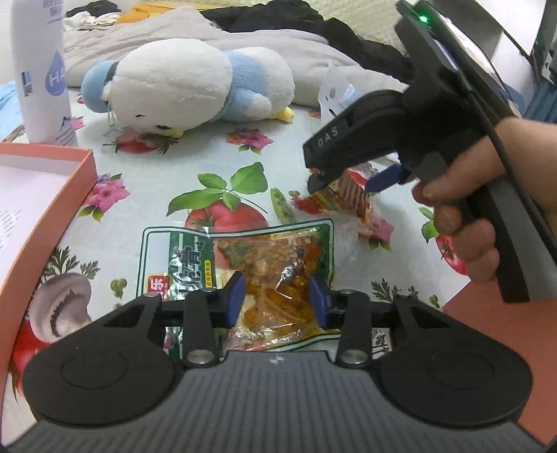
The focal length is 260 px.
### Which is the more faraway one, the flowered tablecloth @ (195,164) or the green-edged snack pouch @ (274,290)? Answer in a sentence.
Of the flowered tablecloth @ (195,164) and the green-edged snack pouch @ (274,290), the more distant from the viewpoint is the flowered tablecloth.

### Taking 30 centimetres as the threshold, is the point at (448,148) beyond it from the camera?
No.

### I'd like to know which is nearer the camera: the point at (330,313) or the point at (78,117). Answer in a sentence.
The point at (330,313) and the point at (78,117) differ in depth, and the closer of them is the point at (330,313).

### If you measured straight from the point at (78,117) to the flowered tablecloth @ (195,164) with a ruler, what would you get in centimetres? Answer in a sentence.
In the real scene, the point at (78,117) and the flowered tablecloth @ (195,164) are separated by 22.2 centimetres, point to point.

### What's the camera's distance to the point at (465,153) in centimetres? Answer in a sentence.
Looking through the camera, the point at (465,153) is about 10.7 centimetres away.

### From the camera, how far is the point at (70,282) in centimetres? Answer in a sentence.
The depth of the point at (70,282) is 13.4 centimetres.

